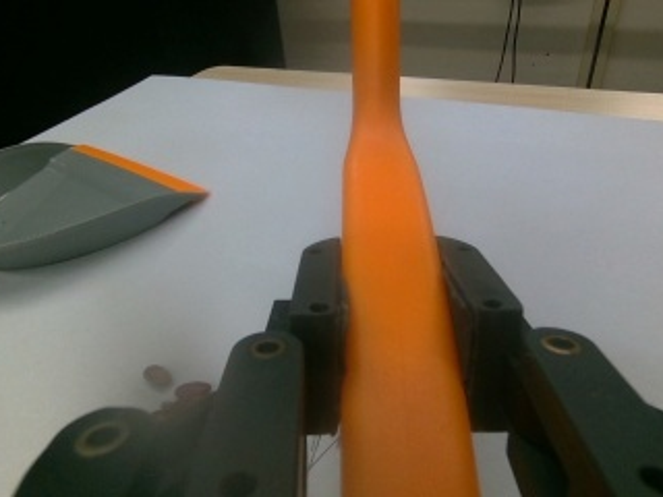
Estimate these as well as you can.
* **the spot at 71,88 depth estimate:** 86.9 cm
* **Euclidean distance the brush handle seen at 394,311 to the spot at 500,425:** 2.7 cm
* **3D distance between the spot at 456,177 and the spot at 315,27:** 139.3 cm
* **the spot at 456,177 camera distance:** 29.8 cm
* **the spot at 71,88 to the spot at 481,148 straight line:** 84.9 cm
